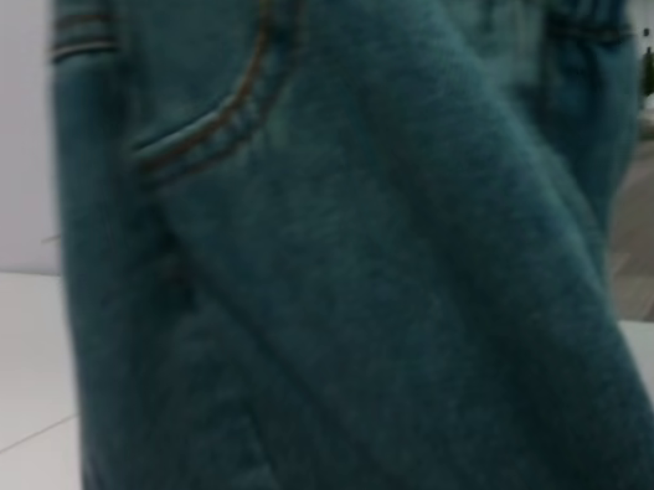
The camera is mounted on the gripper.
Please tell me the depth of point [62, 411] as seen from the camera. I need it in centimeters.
Roughly 53.1 centimeters.
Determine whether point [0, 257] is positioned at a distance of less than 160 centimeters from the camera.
yep
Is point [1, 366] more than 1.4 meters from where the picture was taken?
nope
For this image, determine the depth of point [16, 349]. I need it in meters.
That's 0.687 meters.
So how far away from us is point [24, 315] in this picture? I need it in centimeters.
Depth: 80.1 centimeters.
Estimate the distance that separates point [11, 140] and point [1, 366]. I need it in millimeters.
Roughly 406 millimeters in a straight line.
